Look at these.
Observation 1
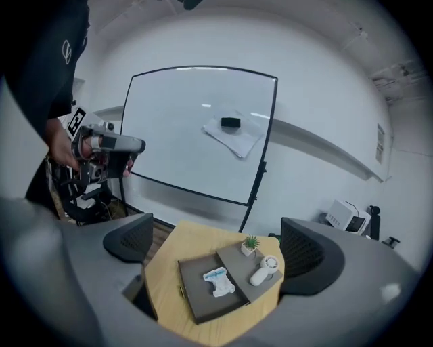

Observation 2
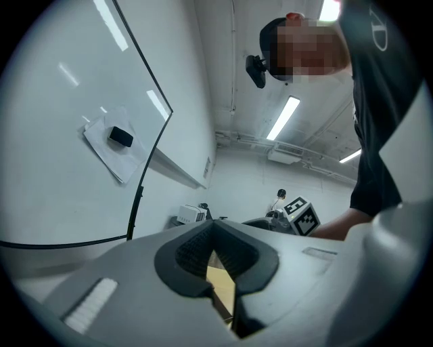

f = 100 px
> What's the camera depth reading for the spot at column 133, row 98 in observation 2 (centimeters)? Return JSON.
{"value_cm": 34.0}
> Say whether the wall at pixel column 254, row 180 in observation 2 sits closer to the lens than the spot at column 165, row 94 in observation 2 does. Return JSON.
{"value": false}
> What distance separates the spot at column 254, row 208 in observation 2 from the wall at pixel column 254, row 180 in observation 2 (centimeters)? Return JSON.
{"value_cm": 92.6}
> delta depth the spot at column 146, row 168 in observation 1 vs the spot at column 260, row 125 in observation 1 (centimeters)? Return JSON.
{"value_cm": 19.3}
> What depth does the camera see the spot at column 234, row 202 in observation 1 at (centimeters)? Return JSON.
{"value_cm": 69.2}
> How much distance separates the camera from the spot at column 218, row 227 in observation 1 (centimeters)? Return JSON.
{"value_cm": 110.8}
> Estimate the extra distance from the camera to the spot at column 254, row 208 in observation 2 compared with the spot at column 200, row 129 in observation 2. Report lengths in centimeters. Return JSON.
{"value_cm": 123.4}
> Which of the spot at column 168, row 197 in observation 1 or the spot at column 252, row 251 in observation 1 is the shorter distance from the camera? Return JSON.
{"value": "spot at column 252, row 251 in observation 1"}
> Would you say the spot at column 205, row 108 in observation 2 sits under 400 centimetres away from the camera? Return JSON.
{"value": true}
